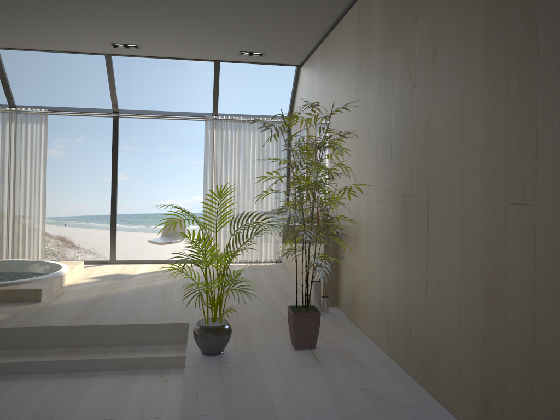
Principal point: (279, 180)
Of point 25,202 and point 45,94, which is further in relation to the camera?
point 45,94

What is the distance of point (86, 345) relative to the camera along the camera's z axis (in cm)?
383

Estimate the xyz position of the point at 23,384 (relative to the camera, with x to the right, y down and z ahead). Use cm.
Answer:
(-177, 140, 334)

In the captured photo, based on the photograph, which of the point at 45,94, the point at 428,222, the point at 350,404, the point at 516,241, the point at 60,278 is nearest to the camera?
the point at 516,241

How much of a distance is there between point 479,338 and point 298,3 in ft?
10.4

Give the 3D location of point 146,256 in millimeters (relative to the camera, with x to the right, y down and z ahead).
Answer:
(-4619, 2619, 16724)

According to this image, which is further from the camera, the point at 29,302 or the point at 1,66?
the point at 1,66

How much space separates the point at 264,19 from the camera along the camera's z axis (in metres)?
4.72

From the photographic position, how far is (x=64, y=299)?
4.65 m

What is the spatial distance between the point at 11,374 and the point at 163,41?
144 inches

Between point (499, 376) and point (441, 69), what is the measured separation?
154 cm

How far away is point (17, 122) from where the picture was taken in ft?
21.1

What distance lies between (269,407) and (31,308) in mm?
2844

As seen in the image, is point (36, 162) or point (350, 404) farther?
point (36, 162)

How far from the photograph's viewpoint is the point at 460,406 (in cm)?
237

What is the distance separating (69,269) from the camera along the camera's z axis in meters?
5.54

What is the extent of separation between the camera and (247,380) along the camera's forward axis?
281 cm

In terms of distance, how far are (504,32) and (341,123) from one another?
2475 mm

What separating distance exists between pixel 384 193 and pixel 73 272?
4.00 m

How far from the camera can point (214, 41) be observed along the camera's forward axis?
5.48 meters

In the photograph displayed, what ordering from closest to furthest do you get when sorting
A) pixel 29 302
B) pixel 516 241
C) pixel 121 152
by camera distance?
pixel 516 241, pixel 29 302, pixel 121 152

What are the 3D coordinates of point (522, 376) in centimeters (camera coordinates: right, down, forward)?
(96, 78, 192)

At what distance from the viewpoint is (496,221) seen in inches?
83.1
